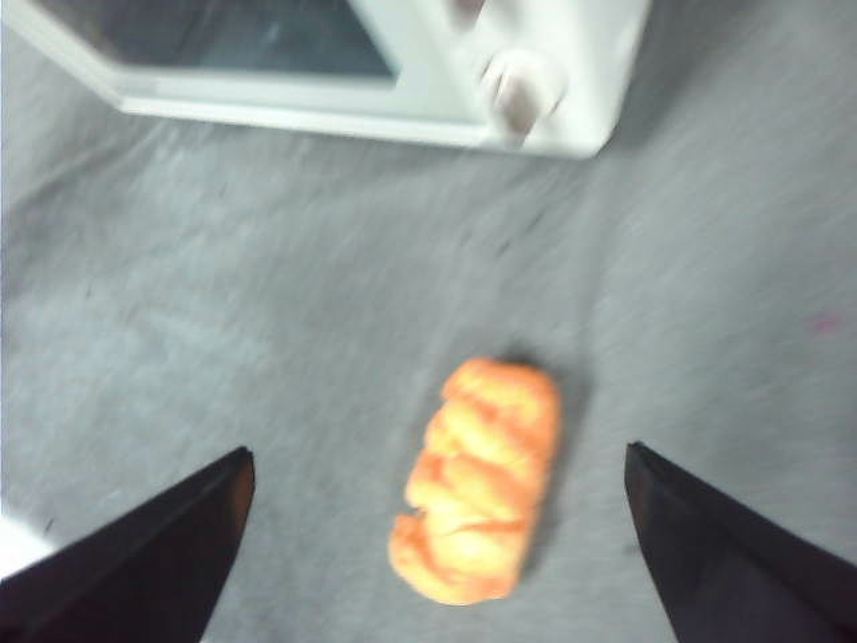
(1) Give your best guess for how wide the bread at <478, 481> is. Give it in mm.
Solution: 59
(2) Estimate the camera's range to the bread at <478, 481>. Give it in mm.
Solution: 251
